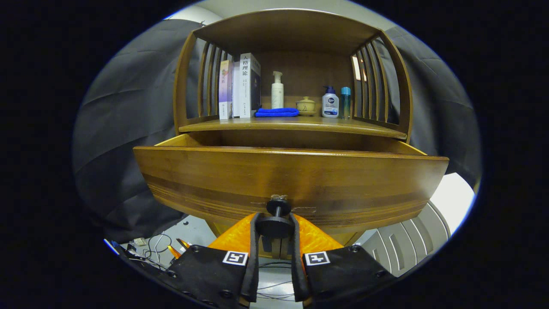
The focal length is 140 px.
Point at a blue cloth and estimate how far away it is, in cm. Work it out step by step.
Location: (276, 112)
Endpoints: (255, 112), (299, 112)
Apparent span = 299 − 255 = 44 px
Real span ≈ 13.4 cm
Distance = focal length × real span / apparent span = 140 × 13.4 / 44 = 42.6 cm
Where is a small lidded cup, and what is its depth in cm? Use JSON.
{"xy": [306, 105], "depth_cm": 45.3}
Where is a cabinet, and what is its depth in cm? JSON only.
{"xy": [292, 124], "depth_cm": 24.5}
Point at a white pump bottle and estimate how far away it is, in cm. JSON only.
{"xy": [277, 90], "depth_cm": 43.2}
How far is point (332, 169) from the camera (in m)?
0.133
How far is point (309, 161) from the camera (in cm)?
13.2
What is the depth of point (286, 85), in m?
0.509
